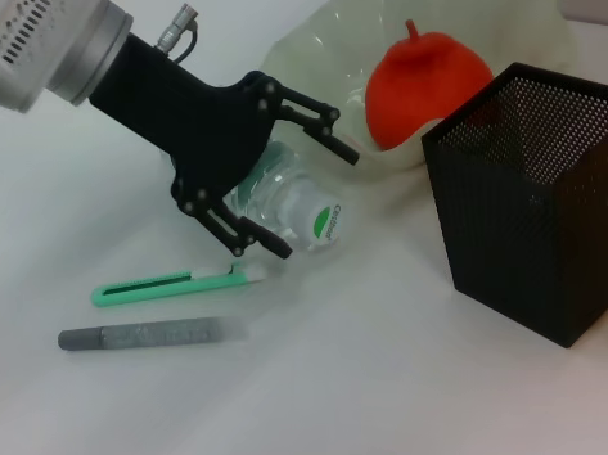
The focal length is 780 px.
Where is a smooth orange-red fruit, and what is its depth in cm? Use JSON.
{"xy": [426, 88], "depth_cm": 51.7}
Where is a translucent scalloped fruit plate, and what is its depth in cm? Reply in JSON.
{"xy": [525, 4], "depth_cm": 57.7}
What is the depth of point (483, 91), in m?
0.393
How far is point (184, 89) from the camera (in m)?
0.419
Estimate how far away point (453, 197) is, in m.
0.388
